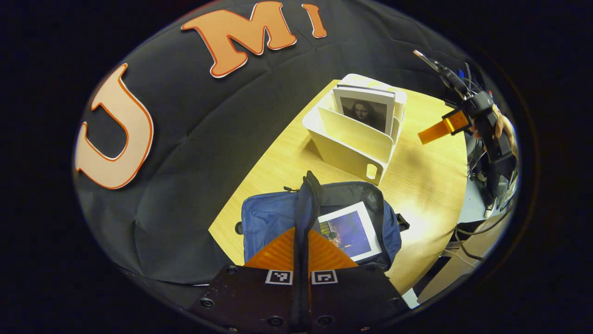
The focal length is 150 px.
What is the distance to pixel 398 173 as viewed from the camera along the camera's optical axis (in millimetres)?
385

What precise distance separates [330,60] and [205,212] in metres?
1.111

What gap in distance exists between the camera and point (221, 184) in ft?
1.644

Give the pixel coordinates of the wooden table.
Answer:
(431,185)

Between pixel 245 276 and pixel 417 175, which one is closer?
pixel 245 276

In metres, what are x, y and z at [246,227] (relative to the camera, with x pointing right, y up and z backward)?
(-0.134, -0.180, -0.360)

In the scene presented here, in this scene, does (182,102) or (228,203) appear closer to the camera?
(182,102)

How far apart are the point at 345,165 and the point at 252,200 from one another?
298mm

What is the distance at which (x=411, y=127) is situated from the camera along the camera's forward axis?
434 millimetres

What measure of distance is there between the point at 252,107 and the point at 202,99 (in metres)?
0.188

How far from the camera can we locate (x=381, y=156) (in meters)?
0.396

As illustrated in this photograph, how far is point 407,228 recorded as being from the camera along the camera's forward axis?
29.5cm

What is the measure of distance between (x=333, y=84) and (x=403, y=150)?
2.118 feet

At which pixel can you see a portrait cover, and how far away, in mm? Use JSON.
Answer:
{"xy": [366, 111], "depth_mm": 330}

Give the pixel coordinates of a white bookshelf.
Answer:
(352, 144)

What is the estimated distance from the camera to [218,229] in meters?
0.522

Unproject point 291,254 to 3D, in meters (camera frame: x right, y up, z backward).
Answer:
(-0.003, -0.070, -0.091)

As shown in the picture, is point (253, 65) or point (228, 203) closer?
point (253, 65)

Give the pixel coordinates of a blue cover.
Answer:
[350, 229]

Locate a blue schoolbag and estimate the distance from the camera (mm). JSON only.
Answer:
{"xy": [268, 218], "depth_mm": 363}

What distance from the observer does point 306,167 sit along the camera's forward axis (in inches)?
21.05

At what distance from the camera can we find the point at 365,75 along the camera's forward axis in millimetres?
823
